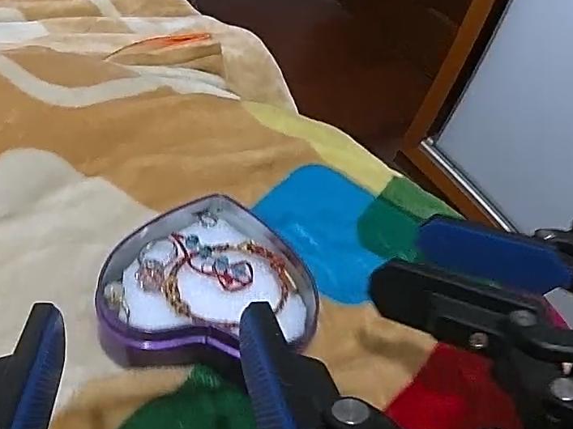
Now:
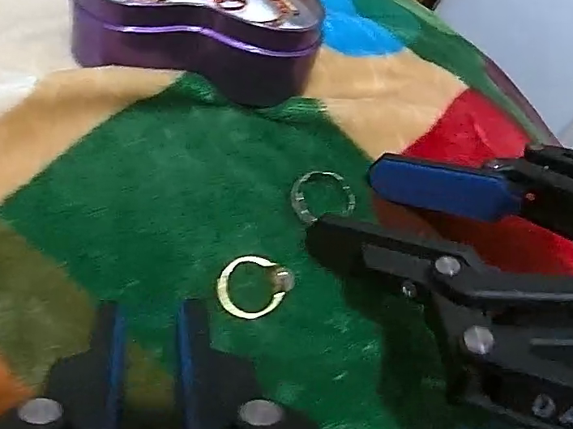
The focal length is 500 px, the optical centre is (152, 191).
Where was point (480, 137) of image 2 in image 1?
[463, 370]
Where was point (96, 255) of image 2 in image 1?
out of view
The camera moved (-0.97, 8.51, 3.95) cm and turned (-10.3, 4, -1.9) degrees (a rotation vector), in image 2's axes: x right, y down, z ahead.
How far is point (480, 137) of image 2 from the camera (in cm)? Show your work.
Match in image 1: (463, 370)
Lens distortion: too large to triangulate
Depth ≈ 20.1 cm
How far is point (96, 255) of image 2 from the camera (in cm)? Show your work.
Match in image 1: out of view, so can't triangulate
Depth ≈ 14.1 cm
